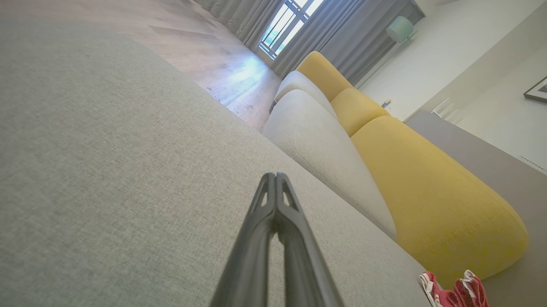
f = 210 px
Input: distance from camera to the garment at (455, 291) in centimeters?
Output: about 39.0 centimeters
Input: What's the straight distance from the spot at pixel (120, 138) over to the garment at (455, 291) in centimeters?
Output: about 60.4 centimeters
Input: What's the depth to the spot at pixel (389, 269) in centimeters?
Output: about 36.3 centimeters
